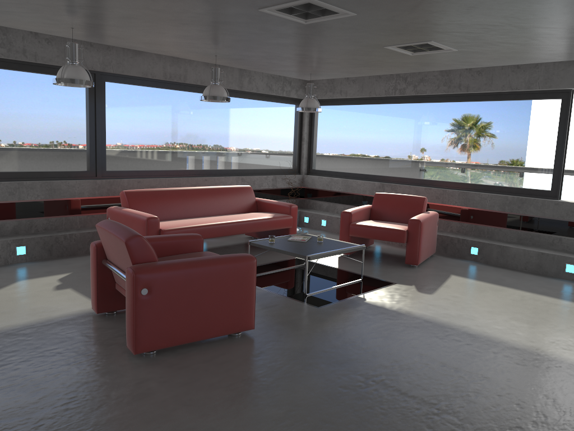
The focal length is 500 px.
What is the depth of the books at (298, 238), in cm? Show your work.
Edges: (288, 238), (310, 238)
Actual size ≈ 26.5 cm
Size in pixels = 310 - 288 = 22 px
Depth = focal length × actual size / size in pixels = 500 × 26.5 / 22 = 602.3 cm
